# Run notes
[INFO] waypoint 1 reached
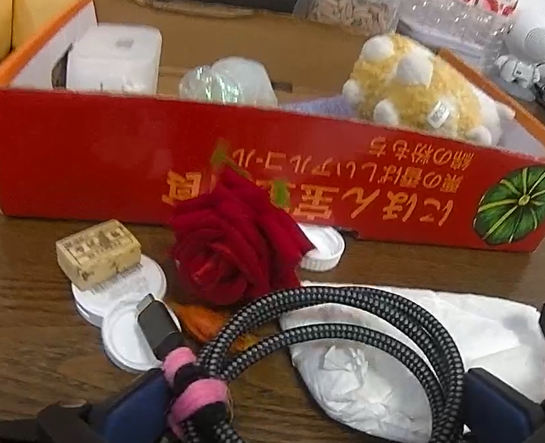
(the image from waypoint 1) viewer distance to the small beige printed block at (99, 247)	19.8 cm
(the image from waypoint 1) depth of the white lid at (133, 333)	18.1 cm
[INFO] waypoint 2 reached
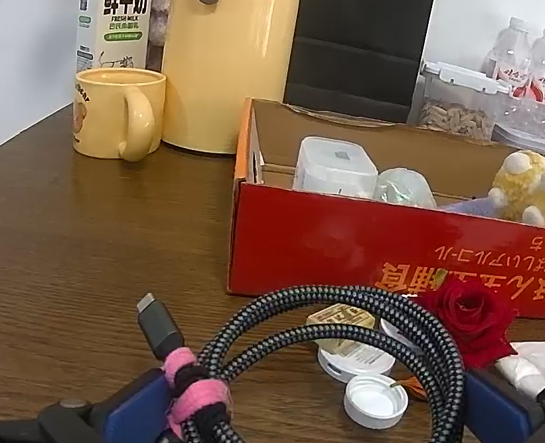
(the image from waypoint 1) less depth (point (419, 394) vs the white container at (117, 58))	point (419, 394)
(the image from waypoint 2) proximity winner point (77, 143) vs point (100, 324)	point (100, 324)
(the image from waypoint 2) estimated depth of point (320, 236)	27.2 cm
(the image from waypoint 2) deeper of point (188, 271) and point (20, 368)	point (188, 271)
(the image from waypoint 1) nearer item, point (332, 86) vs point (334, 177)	point (334, 177)
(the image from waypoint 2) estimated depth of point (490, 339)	22.4 cm
